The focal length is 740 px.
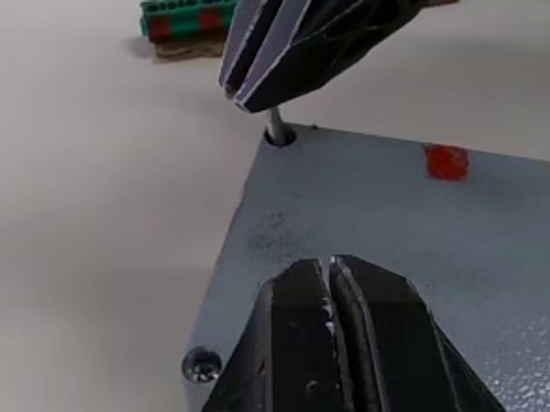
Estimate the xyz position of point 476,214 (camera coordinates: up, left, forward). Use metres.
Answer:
(-0.002, -0.042, 0.154)

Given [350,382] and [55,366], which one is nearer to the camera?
[350,382]

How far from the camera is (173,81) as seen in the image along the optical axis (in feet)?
0.901

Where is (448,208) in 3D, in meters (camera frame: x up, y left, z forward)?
(-0.001, -0.036, 0.154)

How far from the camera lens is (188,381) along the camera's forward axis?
133mm

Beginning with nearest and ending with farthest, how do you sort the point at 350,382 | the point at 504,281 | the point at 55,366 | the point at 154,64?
the point at 350,382, the point at 504,281, the point at 55,366, the point at 154,64

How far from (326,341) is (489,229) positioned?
0.292 ft

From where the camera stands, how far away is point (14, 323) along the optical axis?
21.3cm

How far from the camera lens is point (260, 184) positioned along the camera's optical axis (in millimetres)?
158

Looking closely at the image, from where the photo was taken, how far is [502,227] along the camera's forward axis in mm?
152

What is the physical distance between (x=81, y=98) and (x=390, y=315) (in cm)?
22.0

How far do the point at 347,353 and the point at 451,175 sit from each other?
0.301 ft

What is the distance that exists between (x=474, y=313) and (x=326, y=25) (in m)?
0.065

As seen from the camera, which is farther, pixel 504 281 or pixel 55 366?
pixel 55 366

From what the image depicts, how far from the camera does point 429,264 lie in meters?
0.147

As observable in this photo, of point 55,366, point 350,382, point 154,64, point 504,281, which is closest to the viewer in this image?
point 350,382

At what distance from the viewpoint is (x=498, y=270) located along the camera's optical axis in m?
0.146

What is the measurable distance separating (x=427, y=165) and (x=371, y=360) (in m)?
0.095

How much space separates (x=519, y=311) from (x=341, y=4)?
7.1 centimetres

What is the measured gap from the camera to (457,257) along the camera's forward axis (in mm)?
148

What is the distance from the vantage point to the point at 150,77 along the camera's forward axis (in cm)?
27.7

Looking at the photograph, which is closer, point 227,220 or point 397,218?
point 397,218

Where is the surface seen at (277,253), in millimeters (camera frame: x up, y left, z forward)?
(-10, -1, 149)
